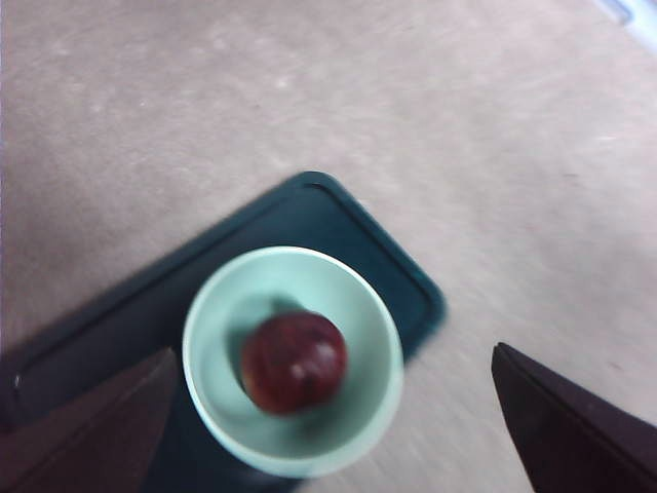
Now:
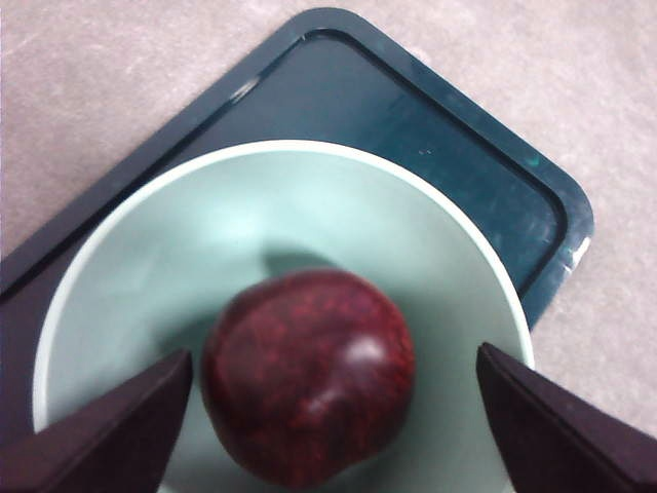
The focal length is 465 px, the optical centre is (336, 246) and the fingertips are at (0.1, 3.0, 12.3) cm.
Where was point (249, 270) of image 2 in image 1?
[262, 308]
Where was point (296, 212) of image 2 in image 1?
[293, 282]
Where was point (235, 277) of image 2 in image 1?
[254, 311]
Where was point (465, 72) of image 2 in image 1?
[390, 219]
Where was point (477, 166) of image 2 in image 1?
[389, 273]
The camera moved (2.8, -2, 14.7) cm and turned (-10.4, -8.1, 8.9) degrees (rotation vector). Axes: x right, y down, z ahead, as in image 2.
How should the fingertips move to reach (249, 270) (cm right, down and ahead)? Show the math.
Match in image 1: (262, 308)
Lens distortion: small
With the camera's turn undone = (262, 308) rotated by (10.4, 8.1, -8.9) degrees = (332, 229)
Parallax in x = 332 - 249 = 83 px
Pixels from centre = 332 - 336 = -4 px
Depth = (focal length · move right - pixels from centre · move ahead) / parallax = (465 · 2.8 - (-4) · 14.7) / 83 = (1302 - (-58.8)) / 83 = 1360.8 / 83 = 16.4 cm
Right of the camera = (x - centre x) · depth / focal length = (249 - 336) · 16.4 / 465 = -3.1 cm
Down from the camera = (y - centre y) · depth / focal length = (270 - 246) · 16.4 / 465 = 0.8 cm
Offset = (right, down, depth) - fingertips = (-3.1, 0.8, 16.4) - (0.1, 3.0, 12.3) = (-3.2, -2.2, 4.1) cm
Is that point where the fingertips would close? no
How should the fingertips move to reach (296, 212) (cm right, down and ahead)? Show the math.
Match in image 1: (293, 282)
Lens distortion: small
With the camera's turn undone = (293, 282) rotated by (10.4, 8.1, -8.9) degrees = (358, 199)
Parallax in x = 358 - 296 = 62 px
Pixels from centre = 358 - 336 = 22 px
Depth = (focal length · move right - pixels from centre · move ahead) / parallax = (465 · 2.8 - 22 · 14.7) / 62 = (1302 - 323.4) / 62 = 978.6 / 62 = 15.8 cm
Right of the camera = (x - centre x) · depth / focal length = (296 - 336) · 15.8 / 465 = -1.4 cm
Down from the camera = (y - centre y) · depth / focal length = (212 - 246) · 15.8 / 465 = -1.2 cm
Offset = (right, down, depth) - fingertips = (-1.4, -1.2, 15.8) - (0.1, 3.0, 12.3) = (-1.5, -4.2, 3.5) cm
Is that point where the fingertips would close? no
